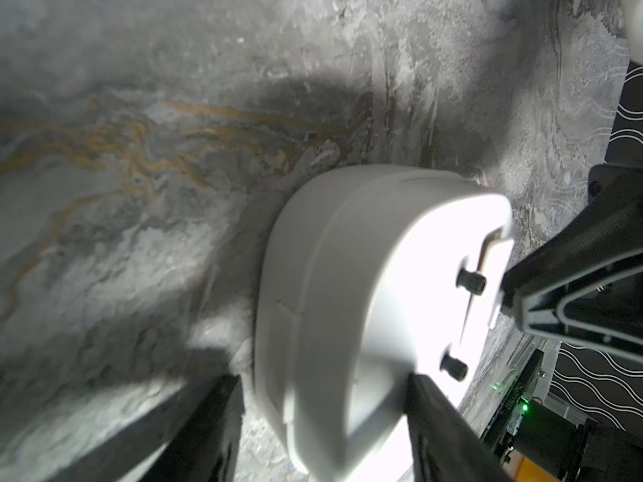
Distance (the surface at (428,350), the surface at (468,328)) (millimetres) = 30
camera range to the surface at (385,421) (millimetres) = 89
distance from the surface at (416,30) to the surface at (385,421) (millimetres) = 113
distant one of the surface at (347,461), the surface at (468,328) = surface at (468,328)
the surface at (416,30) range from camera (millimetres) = 106
